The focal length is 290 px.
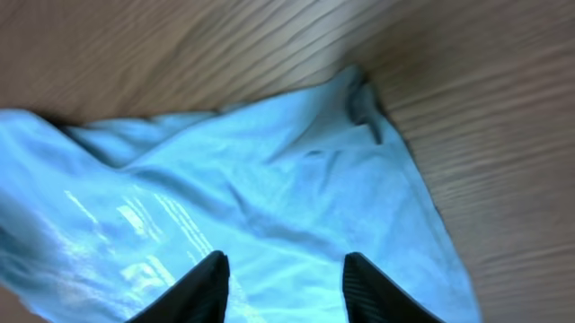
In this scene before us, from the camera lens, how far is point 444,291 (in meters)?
0.282

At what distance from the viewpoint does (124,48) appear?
0.244m

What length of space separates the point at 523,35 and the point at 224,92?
8.18 inches

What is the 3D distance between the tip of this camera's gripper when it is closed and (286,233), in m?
0.201

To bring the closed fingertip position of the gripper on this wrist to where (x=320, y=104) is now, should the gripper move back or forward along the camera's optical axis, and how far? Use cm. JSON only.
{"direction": "forward", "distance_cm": 13.0}

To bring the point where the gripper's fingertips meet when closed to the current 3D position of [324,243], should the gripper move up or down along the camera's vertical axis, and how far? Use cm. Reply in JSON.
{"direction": "down", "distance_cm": 4.7}

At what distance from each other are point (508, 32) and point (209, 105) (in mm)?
218

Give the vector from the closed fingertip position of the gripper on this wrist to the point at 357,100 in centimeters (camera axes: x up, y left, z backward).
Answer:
(7.9, -5.3, -12.0)

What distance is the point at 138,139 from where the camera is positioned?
283mm

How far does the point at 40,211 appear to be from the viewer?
0.383 meters

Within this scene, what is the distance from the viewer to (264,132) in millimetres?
247

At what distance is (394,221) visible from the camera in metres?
0.260

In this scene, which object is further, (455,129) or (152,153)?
(152,153)

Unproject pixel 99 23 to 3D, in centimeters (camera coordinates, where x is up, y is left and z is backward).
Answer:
(11.3, 15.4, -23.9)

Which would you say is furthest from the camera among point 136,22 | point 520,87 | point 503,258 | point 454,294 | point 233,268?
point 233,268

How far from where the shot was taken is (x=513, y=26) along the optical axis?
6.91 inches

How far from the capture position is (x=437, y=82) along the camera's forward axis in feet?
0.656

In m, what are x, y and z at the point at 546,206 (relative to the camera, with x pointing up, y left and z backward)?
(-0.036, -0.202, -0.223)

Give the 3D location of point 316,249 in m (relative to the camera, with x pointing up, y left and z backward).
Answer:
(-0.089, -0.031, -0.289)

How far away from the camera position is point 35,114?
304 mm

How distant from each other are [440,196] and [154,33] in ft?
0.876

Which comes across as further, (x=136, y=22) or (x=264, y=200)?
(x=264, y=200)

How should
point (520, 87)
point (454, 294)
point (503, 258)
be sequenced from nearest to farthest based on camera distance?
point (520, 87) < point (503, 258) < point (454, 294)

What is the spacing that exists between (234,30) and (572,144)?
25.0cm

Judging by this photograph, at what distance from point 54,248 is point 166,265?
0.195 metres

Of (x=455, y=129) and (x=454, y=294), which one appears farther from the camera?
(x=454, y=294)

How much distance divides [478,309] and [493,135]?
0.619 feet
